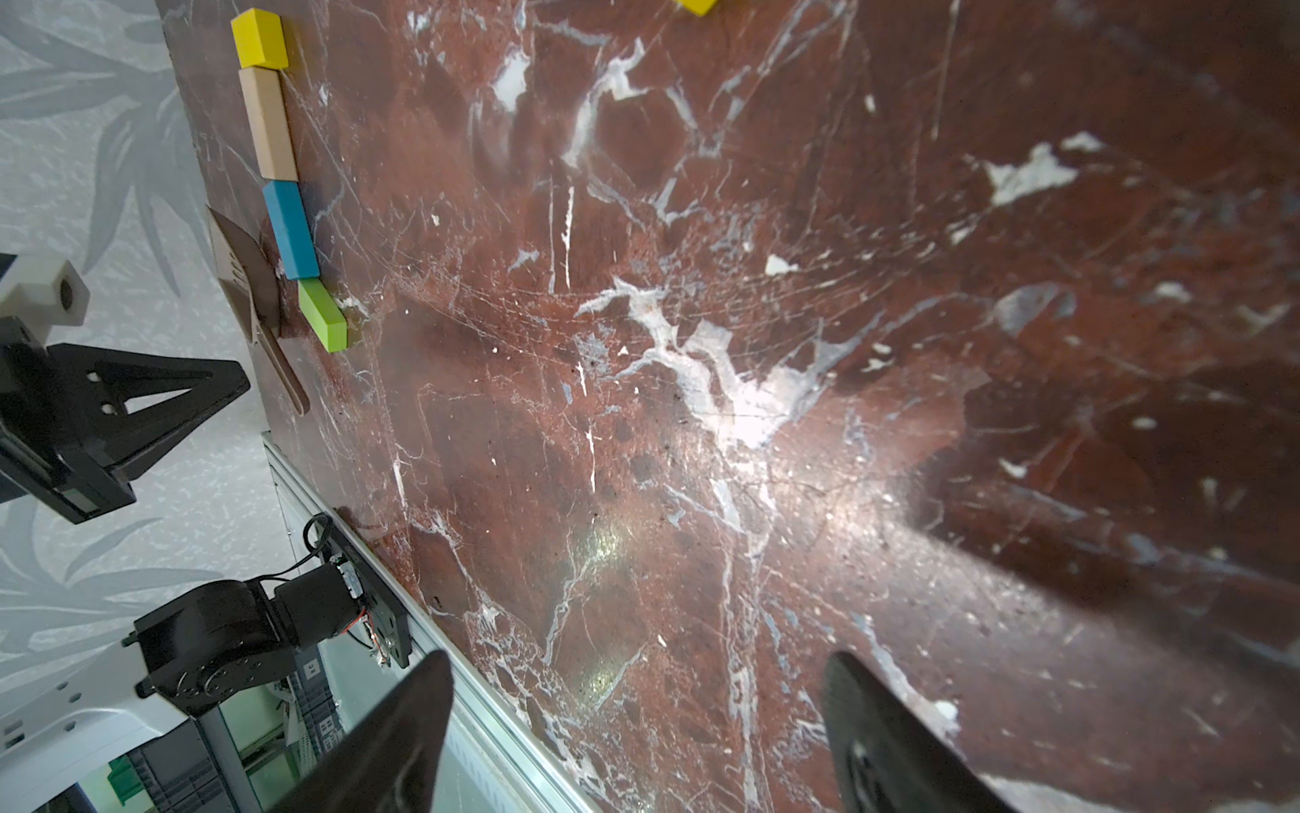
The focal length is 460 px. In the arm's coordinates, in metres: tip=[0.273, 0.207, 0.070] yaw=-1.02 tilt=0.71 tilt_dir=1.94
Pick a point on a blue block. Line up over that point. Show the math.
Blue block: pixel (282, 193)
Where the gripper would land: (772, 527)
Error right in the image: about -0.358 m
Error up in the image: about 0.103 m
Image right, in the arm's axes = (cos(yaw), sin(yaw)) = (cos(-1.02), sin(-1.02)) = (0.523, -0.852)
Image up, in the arm's axes = (-sin(yaw), cos(yaw)) = (0.852, 0.523)
Move = error right * image right + error up * image up = -0.358 * (0.523, -0.852) + 0.103 * (0.852, 0.523) = (-0.099, 0.359) m
New position = tip + move = (0.273, 0.207) + (-0.099, 0.359) = (0.174, 0.566) m
Distance to move = sqrt((-0.099)^2 + 0.359^2) = 0.372 m
Lined up before moving (within 0.02 m)? 0.372 >= 0.02, so no
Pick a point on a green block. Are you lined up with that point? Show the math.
Green block: pixel (322, 314)
Where the gripper would land: (772, 527)
Error right in the image: about -0.333 m
Error up in the image: about 0.029 m
Image right, in the arm's axes = (cos(yaw), sin(yaw)) = (cos(-1.02), sin(-1.02)) = (0.523, -0.852)
Image up, in the arm's axes = (-sin(yaw), cos(yaw)) = (0.852, 0.523)
Move = error right * image right + error up * image up = -0.333 * (0.523, -0.852) + 0.029 * (0.852, 0.523) = (-0.149, 0.299) m
New position = tip + move = (0.273, 0.207) + (-0.149, 0.299) = (0.124, 0.506) m
Distance to move = sqrt((-0.149)^2 + 0.299^2) = 0.334 m
Lined up (within 0.02 m)? 0.334 >= 0.02, so no
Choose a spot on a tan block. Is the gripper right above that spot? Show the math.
Tan block: pixel (268, 122)
Where the gripper would land: (772, 527)
Error right in the image: about -0.355 m
Error up in the image: about 0.143 m
Image right, in the arm's axes = (cos(yaw), sin(yaw)) = (cos(-1.02), sin(-1.02)) = (0.523, -0.852)
Image up, in the arm's axes = (-sin(yaw), cos(yaw)) = (0.852, 0.523)
Move = error right * image right + error up * image up = -0.355 * (0.523, -0.852) + 0.143 * (0.852, 0.523) = (-0.064, 0.377) m
New position = tip + move = (0.273, 0.207) + (-0.064, 0.377) = (0.209, 0.584) m
Distance to move = sqrt((-0.064)^2 + 0.377^2) = 0.382 m
Lined up (within 0.02 m)? 0.382 >= 0.02, so no
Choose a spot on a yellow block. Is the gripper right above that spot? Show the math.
Yellow block: pixel (259, 35)
Where the gripper would land: (772, 527)
Error right in the image: about -0.331 m
Error up in the image: about 0.182 m
Image right, in the arm's axes = (cos(yaw), sin(yaw)) = (cos(-1.02), sin(-1.02)) = (0.523, -0.852)
Image up, in the arm's axes = (-sin(yaw), cos(yaw)) = (0.852, 0.523)
Move = error right * image right + error up * image up = -0.331 * (0.523, -0.852) + 0.182 * (0.852, 0.523) = (-0.018, 0.377) m
New position = tip + move = (0.273, 0.207) + (-0.018, 0.377) = (0.255, 0.584) m
Distance to move = sqrt((-0.018)^2 + 0.377^2) = 0.377 m
Lined up (within 0.02 m)? 0.377 >= 0.02, so no
